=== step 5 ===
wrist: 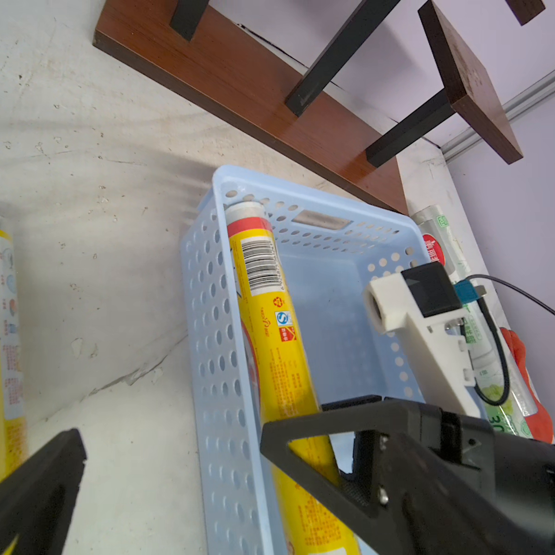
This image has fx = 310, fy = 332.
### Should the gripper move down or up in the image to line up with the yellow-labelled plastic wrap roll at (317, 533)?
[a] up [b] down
b

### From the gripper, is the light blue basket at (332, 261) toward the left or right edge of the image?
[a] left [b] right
b

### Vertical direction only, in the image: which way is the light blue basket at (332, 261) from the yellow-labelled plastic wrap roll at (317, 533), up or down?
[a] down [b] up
b

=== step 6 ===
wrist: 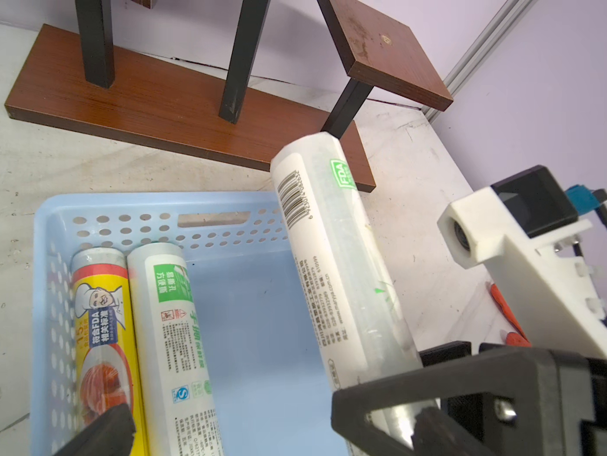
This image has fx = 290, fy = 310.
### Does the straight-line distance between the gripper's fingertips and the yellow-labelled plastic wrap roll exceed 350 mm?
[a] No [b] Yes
a

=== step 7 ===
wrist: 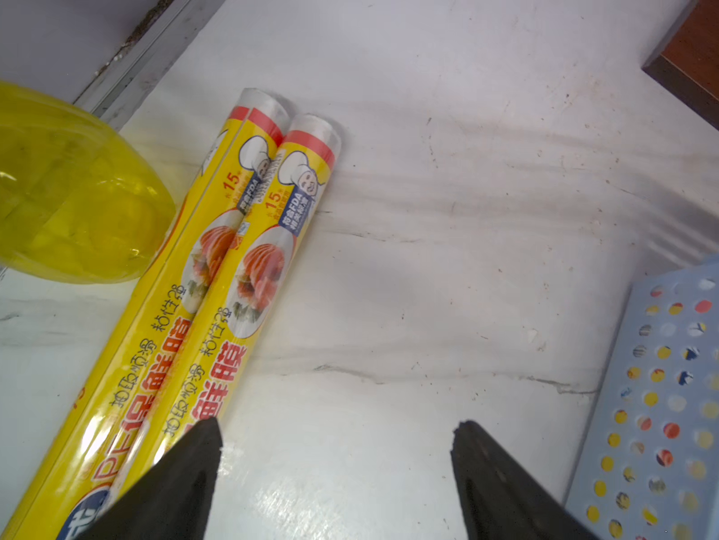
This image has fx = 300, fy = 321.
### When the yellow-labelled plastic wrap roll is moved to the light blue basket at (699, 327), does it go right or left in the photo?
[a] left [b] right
b

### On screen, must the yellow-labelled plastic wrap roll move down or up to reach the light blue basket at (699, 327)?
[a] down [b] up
b

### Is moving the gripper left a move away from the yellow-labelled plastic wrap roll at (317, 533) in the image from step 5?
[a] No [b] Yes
b

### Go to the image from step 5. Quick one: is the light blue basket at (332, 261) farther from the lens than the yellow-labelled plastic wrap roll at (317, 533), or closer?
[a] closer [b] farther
b

